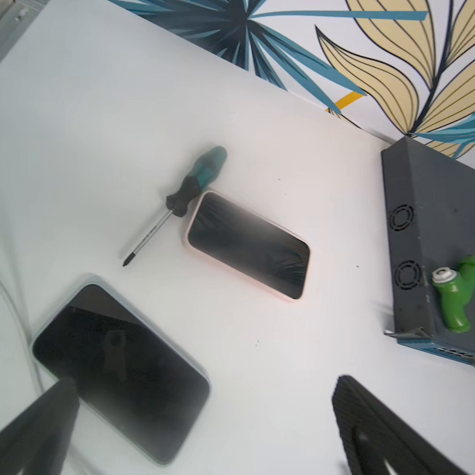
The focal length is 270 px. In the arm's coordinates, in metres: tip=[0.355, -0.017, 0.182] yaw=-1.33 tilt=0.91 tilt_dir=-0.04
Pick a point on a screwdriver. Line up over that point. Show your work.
Screwdriver: pixel (206, 169)
Where the gripper would land: (143, 367)
Gap right in the image ≈ 0.049 m
Gap up in the image ≈ 0.188 m
Image right, in the arm's axes = (cos(yaw), sin(yaw)) = (cos(-1.33), sin(-1.33)) = (0.238, -0.971)
Image up, in the arm's axes = (-sin(yaw), cos(yaw)) = (0.971, 0.238)
Move = gap right × image right + gap up × image up = 0.049 × (0.238, -0.971) + 0.188 × (0.971, 0.238) = (0.194, -0.003) m
Goal = tip + move = (0.355, -0.017) + (0.194, -0.003) = (0.549, -0.020) m
Length of the move = √(0.194² + (-0.003)²) = 0.194 m
Lined up to begin with (within 0.02 m)? 0.194 ≥ 0.02, so no
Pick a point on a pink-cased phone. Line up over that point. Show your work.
Pink-cased phone: pixel (211, 259)
Where the gripper would land: (143, 367)
Gap right in the image ≈ 0.063 m
Gap up in the image ≈ 0.099 m
Image right, in the arm's axes = (cos(yaw), sin(yaw)) = (cos(-1.33), sin(-1.33)) = (0.238, -0.971)
Image up, in the arm's axes = (-sin(yaw), cos(yaw)) = (0.971, 0.238)
Move = gap right × image right + gap up × image up = 0.063 × (0.238, -0.971) + 0.099 × (0.971, 0.238) = (0.111, -0.038) m
Goal = tip + move = (0.355, -0.017) + (0.111, -0.038) = (0.466, -0.055) m
Length of the move = √(0.111² + (-0.038)²) = 0.117 m
Lined up to begin with (within 0.02 m)? 0.117 ≥ 0.02, so no
